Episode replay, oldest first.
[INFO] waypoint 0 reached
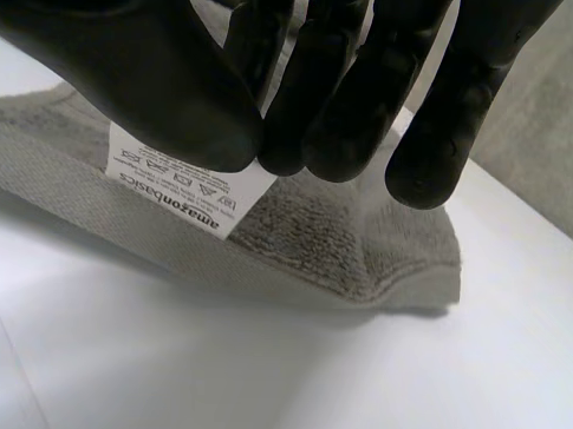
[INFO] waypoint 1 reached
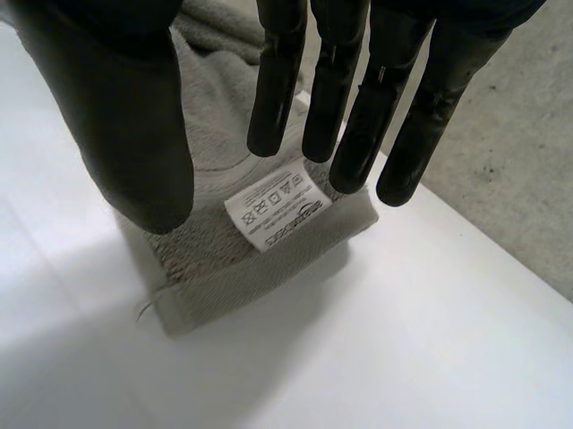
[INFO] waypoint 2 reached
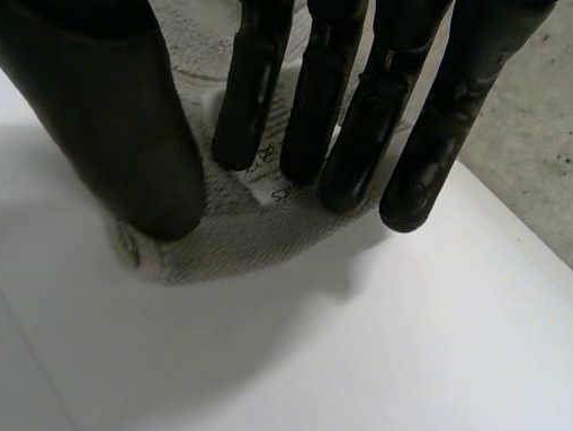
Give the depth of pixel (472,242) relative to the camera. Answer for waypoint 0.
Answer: 40.5cm
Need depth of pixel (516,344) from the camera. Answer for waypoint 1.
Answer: 32.2cm
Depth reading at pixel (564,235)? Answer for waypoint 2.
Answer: 50.4cm
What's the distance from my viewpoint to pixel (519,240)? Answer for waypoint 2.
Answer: 45.4cm
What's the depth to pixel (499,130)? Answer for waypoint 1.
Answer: 50.4cm
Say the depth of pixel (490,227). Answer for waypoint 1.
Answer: 53.0cm
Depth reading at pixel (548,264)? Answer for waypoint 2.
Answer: 45.3cm
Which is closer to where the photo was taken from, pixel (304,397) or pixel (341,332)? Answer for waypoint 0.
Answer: pixel (304,397)
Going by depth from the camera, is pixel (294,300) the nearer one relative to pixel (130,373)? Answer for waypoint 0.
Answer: no
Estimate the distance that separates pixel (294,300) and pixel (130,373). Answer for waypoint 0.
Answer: 9.9cm
